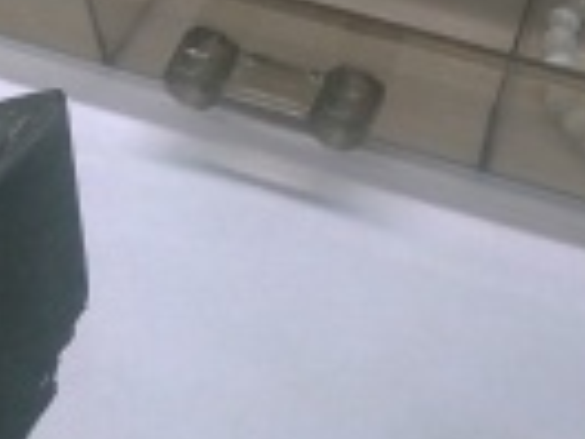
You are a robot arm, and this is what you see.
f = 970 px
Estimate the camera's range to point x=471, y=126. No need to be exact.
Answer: It's 16 centimeters away.
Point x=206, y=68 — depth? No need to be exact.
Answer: Estimated at 16 centimeters.
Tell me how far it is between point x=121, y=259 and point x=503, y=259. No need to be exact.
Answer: I get 6 centimeters.
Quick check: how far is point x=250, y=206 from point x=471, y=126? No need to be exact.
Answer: Straight line: 4 centimeters.
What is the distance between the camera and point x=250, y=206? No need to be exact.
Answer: Roughly 17 centimeters from the viewpoint.
